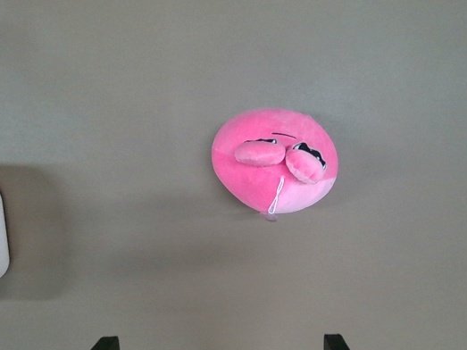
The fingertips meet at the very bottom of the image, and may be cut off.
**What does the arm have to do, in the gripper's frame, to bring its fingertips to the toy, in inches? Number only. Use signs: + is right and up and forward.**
1.9, 3.8, 10.5

